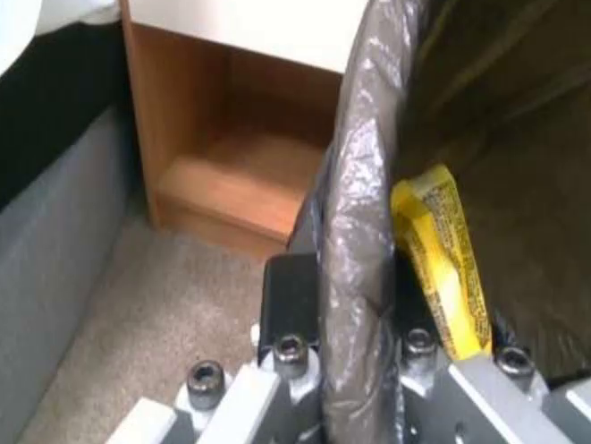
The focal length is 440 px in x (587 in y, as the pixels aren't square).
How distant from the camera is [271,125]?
2.824 feet

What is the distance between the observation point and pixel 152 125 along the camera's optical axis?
2.241 ft

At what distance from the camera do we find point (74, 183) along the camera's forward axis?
1.946 feet

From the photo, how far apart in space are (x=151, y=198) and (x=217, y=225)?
0.12 metres

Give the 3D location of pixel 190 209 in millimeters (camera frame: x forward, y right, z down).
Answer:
(723, -175, -15)

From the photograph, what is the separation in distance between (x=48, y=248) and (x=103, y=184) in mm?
132

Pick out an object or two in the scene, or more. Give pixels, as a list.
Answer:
- yellow wrapper (441,260)

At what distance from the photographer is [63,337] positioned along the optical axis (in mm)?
601

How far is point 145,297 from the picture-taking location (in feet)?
2.21

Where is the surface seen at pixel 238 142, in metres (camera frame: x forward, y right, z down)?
(0.818, -0.108, -0.111)

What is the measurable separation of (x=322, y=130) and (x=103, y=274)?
0.45 m

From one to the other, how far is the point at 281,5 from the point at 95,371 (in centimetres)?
43.8

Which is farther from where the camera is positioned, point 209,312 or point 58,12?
point 209,312

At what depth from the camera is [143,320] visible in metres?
0.65

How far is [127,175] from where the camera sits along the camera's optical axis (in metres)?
0.74

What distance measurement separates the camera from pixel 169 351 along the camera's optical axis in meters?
0.62

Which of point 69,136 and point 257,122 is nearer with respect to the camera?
point 69,136

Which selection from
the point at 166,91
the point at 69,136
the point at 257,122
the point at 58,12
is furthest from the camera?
the point at 257,122
